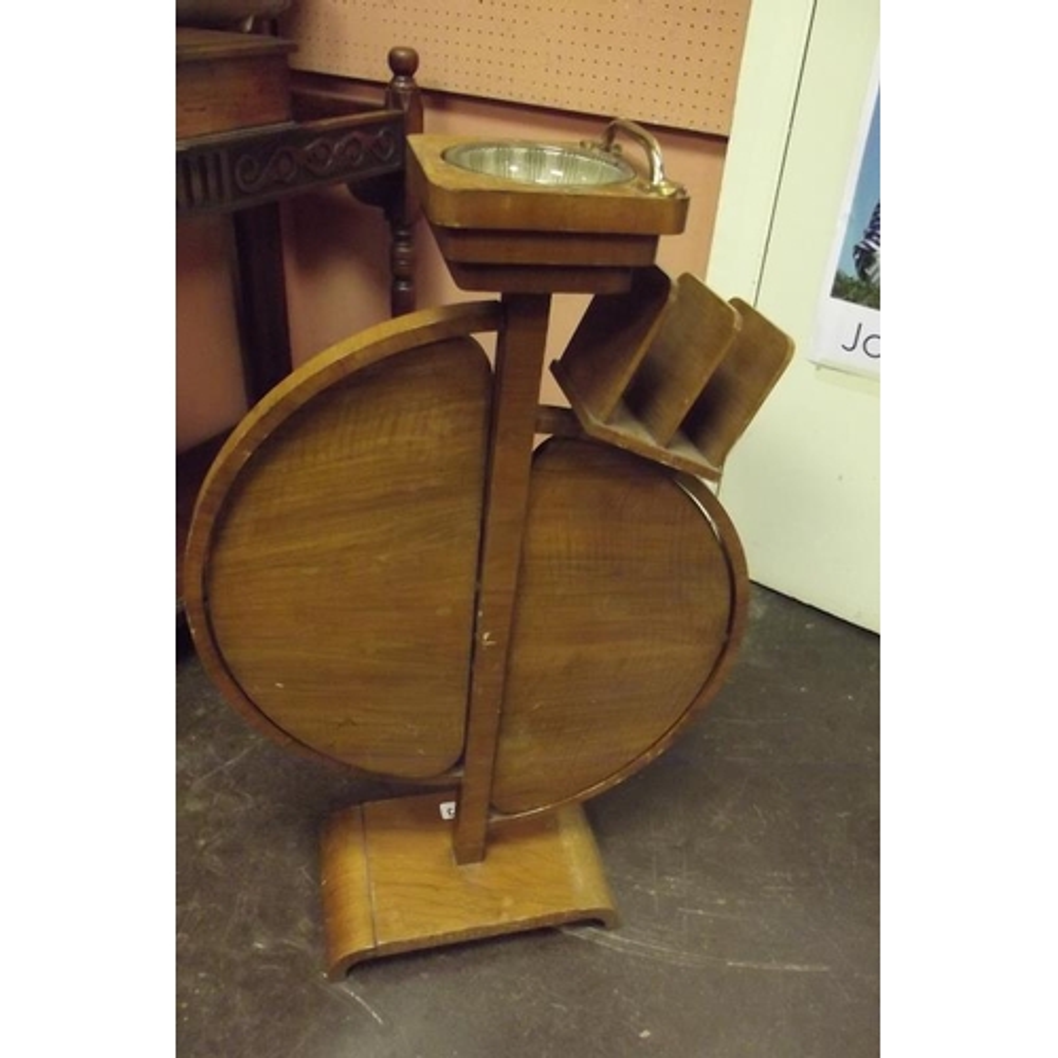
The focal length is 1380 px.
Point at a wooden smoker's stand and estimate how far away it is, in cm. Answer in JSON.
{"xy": [411, 834], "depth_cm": 131.7}
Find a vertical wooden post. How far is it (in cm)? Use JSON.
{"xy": [500, 553], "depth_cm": 109.2}
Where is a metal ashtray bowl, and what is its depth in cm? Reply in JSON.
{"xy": [542, 163], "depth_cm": 105.2}
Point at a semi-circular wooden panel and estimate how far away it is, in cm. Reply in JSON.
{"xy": [360, 563], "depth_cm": 108.1}
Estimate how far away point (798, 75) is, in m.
1.47
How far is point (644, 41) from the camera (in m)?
1.51
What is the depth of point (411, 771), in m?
1.22
